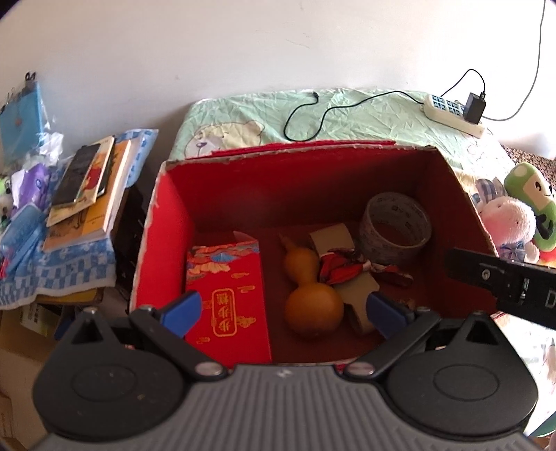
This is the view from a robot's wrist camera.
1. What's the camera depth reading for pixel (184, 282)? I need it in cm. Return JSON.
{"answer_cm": 26.2}
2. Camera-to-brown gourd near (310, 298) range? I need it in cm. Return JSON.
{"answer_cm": 23.2}
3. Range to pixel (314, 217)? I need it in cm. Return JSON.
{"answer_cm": 33.1}
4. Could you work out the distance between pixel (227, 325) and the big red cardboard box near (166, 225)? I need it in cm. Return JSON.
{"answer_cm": 11.1}
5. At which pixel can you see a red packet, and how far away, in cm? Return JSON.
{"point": [226, 298], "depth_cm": 24.1}
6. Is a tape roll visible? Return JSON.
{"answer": true}
